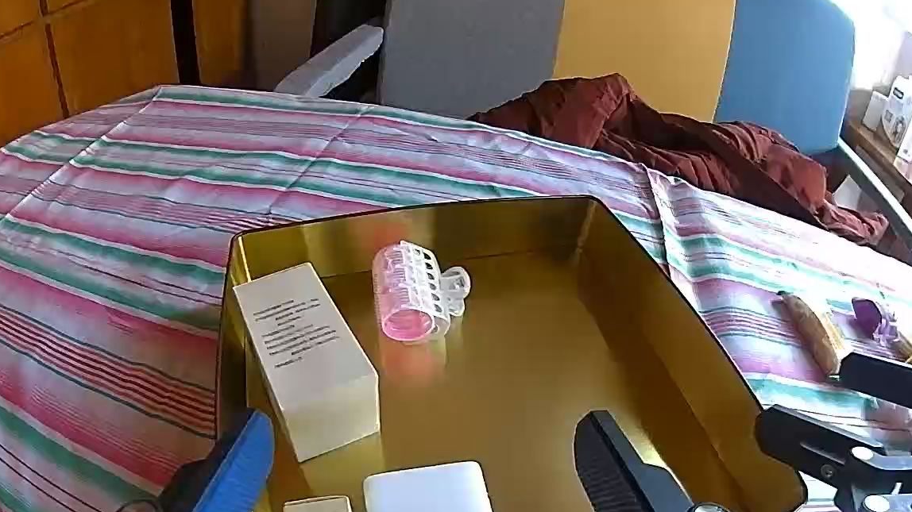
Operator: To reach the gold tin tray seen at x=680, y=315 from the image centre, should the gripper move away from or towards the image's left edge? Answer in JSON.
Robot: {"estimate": "away from"}
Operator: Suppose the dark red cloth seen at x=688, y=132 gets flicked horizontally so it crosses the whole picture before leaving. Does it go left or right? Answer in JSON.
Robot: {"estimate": "left"}
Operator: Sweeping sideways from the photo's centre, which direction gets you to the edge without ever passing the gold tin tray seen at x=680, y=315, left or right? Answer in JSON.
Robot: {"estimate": "left"}
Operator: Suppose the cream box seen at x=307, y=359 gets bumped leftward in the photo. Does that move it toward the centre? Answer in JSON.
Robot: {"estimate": "no"}
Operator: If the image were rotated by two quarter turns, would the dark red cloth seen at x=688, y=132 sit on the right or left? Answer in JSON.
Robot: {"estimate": "left"}
